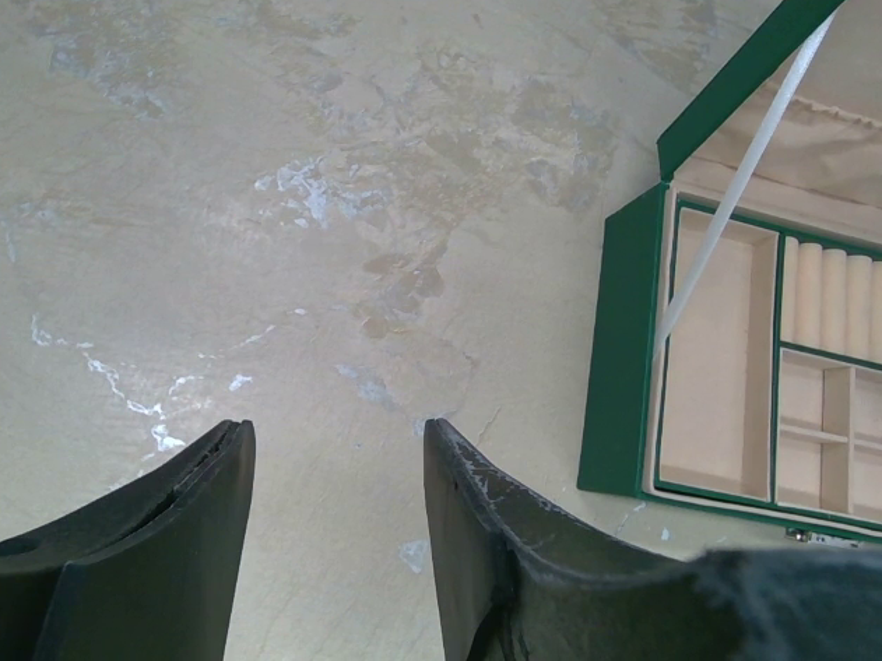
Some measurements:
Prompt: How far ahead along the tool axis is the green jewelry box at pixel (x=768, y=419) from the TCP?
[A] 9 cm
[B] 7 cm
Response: [A] 9 cm

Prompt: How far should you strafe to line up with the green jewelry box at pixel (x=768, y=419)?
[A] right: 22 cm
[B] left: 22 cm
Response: [A] right: 22 cm

